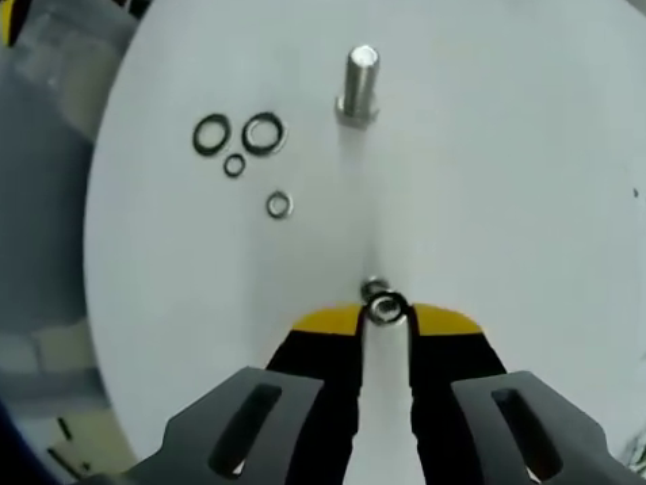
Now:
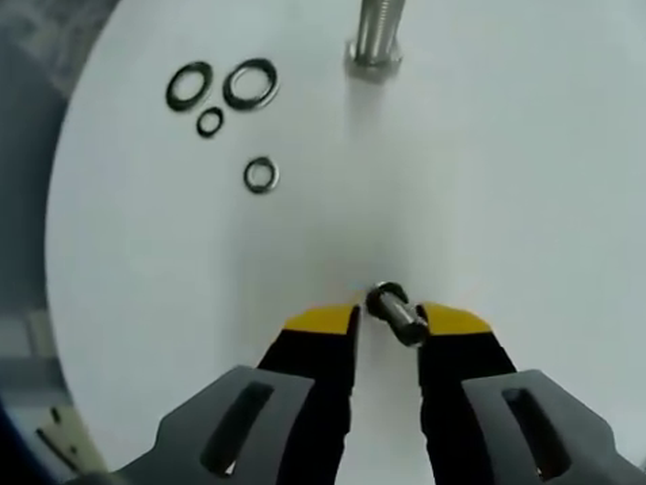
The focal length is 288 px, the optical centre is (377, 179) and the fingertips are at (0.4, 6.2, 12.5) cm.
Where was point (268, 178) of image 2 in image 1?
[284, 208]
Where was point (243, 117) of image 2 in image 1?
[260, 160]
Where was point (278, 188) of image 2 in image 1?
[292, 215]
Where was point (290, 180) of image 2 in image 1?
[301, 209]
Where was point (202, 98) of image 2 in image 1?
[225, 145]
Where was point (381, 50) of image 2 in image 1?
[362, 106]
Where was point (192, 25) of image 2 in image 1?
[201, 75]
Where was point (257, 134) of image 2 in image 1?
[274, 174]
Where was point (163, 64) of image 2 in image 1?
[183, 114]
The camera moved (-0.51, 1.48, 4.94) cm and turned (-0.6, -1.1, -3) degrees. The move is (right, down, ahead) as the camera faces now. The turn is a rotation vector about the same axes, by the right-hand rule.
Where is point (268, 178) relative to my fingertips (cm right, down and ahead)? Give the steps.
Match in image 1: (284, 208)
Lens distortion: too large to triangulate
Estimated depth ≈ 13.5 cm
Right of the camera ≈ -5.4 cm
Down from the camera ≈ 0.0 cm
From the fingertips = (right, down, depth) − fingertips = (-5.4, 0.0, 13.5) − (0.4, 6.2, 12.5) = (-5.8, -6.2, 1.0) cm
Between the fingers? no
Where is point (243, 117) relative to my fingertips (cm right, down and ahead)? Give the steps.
Match in image 1: (260, 160)
Lens distortion: too large to triangulate
Estimated depth ≈ 14.0 cm
Right of the camera ≈ -7.2 cm
Down from the camera ≈ -3.3 cm
From the fingertips = (right, down, depth) − fingertips = (-7.2, -3.3, 14.0) − (0.4, 6.2, 12.5) = (-7.6, -9.5, 1.5) cm
Between the fingers? no
